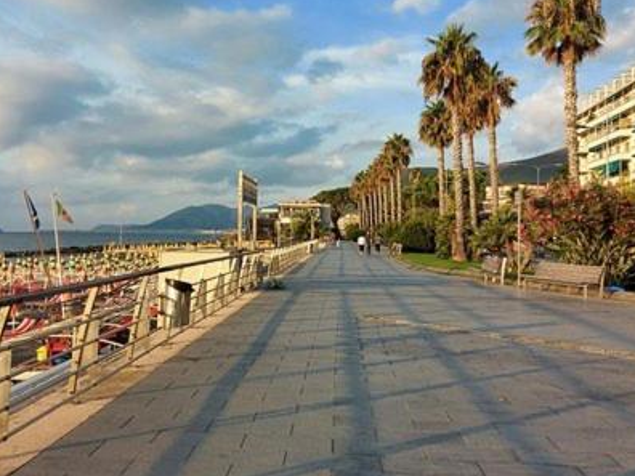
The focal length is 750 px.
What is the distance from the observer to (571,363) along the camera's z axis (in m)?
8.91

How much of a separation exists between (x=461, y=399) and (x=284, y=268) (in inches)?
934

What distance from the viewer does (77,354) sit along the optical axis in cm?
656

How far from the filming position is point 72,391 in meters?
6.48

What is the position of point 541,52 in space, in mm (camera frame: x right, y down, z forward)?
(8640, -7204, 29083)

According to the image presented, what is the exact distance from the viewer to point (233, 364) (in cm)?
838

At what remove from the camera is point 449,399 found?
6.76m

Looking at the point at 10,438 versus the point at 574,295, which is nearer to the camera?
the point at 10,438

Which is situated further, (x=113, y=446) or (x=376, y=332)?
(x=376, y=332)

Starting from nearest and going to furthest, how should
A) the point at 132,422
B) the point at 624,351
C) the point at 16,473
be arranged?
1. the point at 16,473
2. the point at 132,422
3. the point at 624,351

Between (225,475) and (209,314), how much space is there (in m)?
9.33

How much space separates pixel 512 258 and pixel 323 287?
26.0ft

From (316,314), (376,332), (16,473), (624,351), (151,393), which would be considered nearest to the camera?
(16,473)

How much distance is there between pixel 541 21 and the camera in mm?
28958

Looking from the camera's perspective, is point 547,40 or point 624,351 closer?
point 624,351

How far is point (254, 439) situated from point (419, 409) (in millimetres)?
1667

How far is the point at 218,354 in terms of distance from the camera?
908cm

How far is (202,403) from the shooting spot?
253 inches

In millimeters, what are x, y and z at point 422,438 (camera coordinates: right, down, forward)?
(746, 1428, 5444)

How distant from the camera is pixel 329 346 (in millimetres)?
9805

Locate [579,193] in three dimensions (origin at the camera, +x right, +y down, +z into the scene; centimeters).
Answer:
(677, -117, 1962)

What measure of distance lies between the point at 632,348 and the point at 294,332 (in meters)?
4.63

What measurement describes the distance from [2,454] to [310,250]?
53570mm
